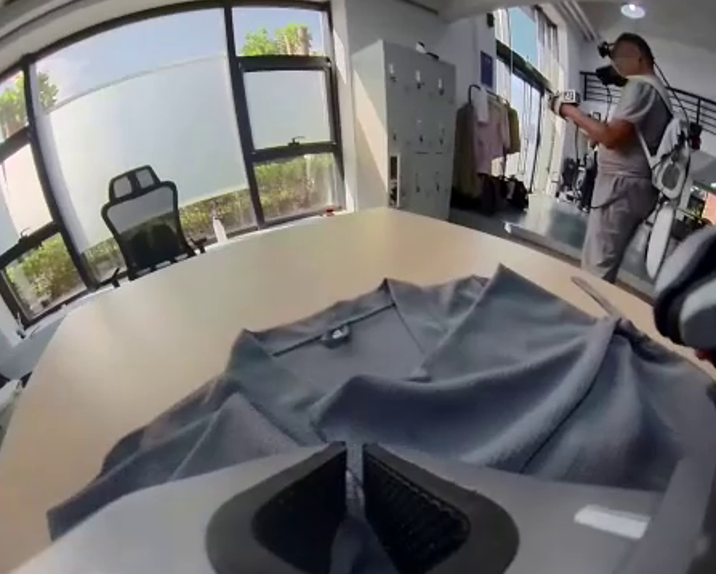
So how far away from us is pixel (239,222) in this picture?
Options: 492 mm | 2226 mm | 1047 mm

2226 mm

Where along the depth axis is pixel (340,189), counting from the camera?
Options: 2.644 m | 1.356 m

2.644 m

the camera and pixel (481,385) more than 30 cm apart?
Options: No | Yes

No

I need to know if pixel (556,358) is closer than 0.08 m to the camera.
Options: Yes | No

No

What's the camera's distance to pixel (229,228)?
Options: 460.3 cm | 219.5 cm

219.5 cm

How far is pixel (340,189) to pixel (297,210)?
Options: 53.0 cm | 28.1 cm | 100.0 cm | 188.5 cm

53.0 cm

